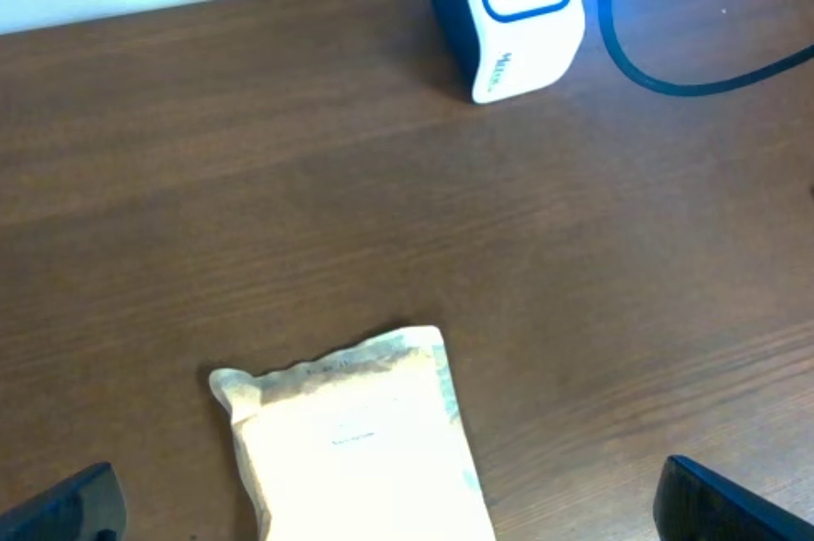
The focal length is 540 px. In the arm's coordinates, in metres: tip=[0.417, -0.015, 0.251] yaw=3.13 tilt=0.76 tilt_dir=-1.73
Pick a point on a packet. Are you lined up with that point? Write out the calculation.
Packet: pixel (353, 450)
Spot straight below the gripper: (337, 470)
Error right in the picture ≈ 0.009 m
Error up in the picture ≈ 0.011 m
Picture right, in the arm's axes = (cos(yaw), sin(yaw)) = (cos(3.13), sin(3.13)) = (-1.000, 0.012)
Picture up, in the arm's axes = (-sin(yaw), cos(yaw)) = (-0.012, -1.000)
Move = error right × picture right + error up × picture up = 0.009 × (-1.000, 0.012) + 0.011 × (-0.012, -1.000) = (-0.009, -0.011) m
New position = tip + move = (0.417, -0.015) + (-0.009, -0.011) = (0.408, -0.026) m
Length of the move = √((-0.009)² + (-0.011)²) = 0.014 m
Lined up (within 0.02 m)? 0.014 < 0.02, so yes
